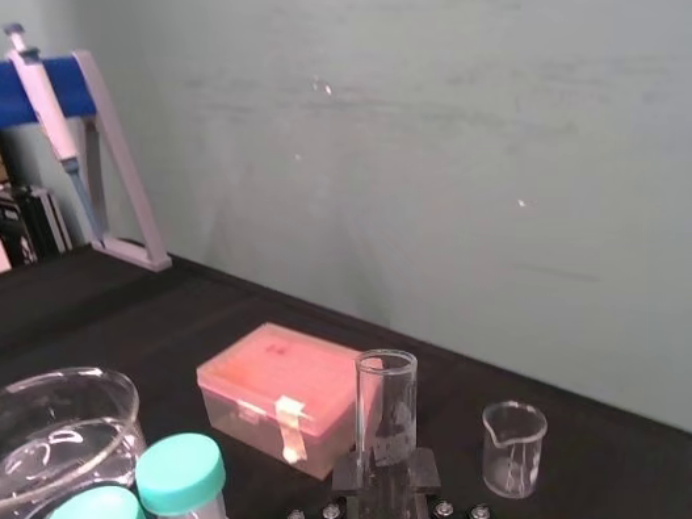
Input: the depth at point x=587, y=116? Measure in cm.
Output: 60 cm
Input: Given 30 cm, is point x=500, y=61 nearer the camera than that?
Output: No
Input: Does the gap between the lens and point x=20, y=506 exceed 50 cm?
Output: No
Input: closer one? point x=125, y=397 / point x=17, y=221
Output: Point x=125, y=397
